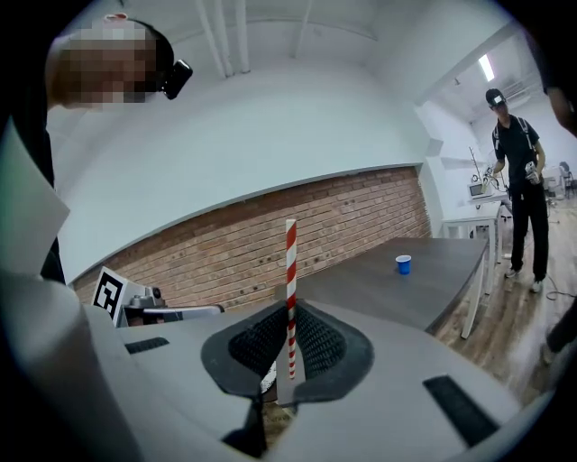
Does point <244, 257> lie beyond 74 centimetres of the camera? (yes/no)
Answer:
Yes
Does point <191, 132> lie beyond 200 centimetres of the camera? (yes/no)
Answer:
No
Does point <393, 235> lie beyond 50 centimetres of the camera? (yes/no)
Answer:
Yes
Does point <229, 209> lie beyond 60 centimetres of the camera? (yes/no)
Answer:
Yes
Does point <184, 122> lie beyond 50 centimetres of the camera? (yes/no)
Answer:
Yes
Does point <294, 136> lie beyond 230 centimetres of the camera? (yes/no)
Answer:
No
